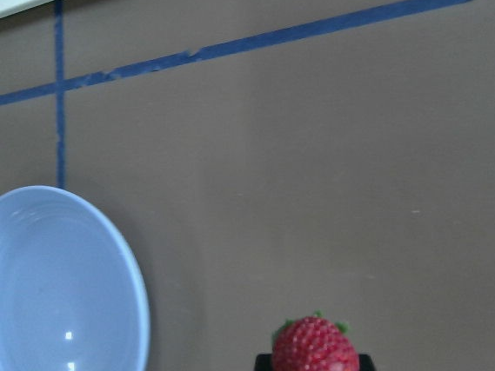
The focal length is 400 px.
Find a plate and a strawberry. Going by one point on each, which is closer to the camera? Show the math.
Plate: pixel (61, 284), depth ≈ 31.9 cm
Strawberry: pixel (315, 347), depth ≈ 12.9 cm
Depths: 12.9 < 31.9
Closer to the camera: strawberry
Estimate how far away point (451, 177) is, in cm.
23.2
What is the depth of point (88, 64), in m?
0.335
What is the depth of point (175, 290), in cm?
28.7
